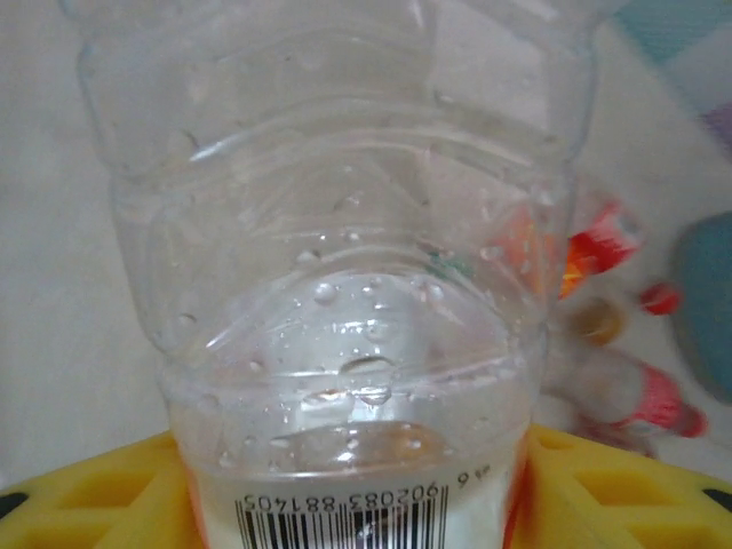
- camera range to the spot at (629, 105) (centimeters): 49.6
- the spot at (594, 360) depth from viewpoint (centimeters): 35.2
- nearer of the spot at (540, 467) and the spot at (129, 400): spot at (540, 467)
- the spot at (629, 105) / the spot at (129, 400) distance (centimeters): 56.2
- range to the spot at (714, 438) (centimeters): 45.1
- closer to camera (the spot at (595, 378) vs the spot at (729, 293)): spot at (595, 378)
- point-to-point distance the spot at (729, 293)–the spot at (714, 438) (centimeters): 15.6
